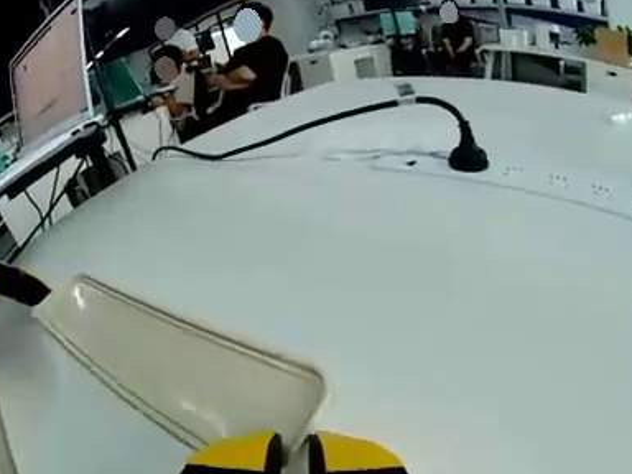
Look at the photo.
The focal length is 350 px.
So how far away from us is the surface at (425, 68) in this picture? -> Roughly 3589 mm from the viewpoint.
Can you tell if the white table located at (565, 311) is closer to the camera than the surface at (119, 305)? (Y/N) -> Y
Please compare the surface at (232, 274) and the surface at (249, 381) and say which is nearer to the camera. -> It looks like the surface at (249, 381) is nearer.
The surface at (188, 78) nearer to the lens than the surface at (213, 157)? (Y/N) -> N
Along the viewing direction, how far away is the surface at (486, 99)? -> Approximately 494 mm.
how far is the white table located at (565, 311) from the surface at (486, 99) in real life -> Best guess: 474 mm.
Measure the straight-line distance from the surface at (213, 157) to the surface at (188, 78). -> Straight line: 2315 mm.
